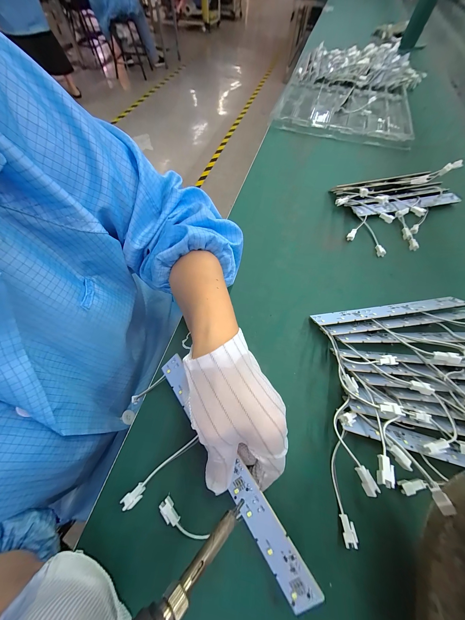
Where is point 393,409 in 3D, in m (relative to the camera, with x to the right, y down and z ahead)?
(0.140, 0.087, 0.181)

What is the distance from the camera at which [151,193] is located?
0.212m

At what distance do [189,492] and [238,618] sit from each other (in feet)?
0.282

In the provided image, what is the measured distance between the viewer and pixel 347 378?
206 millimetres

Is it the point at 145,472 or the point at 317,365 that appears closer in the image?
the point at 145,472

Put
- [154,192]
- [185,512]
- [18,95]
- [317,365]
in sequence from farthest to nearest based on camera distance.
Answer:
1. [317,365]
2. [154,192]
3. [185,512]
4. [18,95]

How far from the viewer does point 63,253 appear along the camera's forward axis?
18.3 centimetres

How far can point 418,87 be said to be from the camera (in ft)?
2.023

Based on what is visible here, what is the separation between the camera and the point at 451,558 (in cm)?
14.5

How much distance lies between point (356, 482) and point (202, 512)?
0.138 m

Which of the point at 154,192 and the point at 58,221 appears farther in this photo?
the point at 154,192

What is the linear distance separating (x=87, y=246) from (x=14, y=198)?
5.0cm

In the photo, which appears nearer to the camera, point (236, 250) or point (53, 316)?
point (53, 316)

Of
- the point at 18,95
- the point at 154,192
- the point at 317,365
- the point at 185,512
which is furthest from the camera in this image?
the point at 317,365

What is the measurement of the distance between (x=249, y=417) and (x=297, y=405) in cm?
9.7

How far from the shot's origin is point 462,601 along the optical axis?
13.8 centimetres

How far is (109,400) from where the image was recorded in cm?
25.6

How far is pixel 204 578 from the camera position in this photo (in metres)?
0.156

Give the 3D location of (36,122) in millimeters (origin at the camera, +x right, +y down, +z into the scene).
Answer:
(-137, -131, 145)

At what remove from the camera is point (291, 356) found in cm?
24.0

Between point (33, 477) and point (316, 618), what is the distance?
25.0 cm

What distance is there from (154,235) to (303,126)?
1.614ft

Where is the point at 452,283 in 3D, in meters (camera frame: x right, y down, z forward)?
(0.327, -0.039, 0.308)
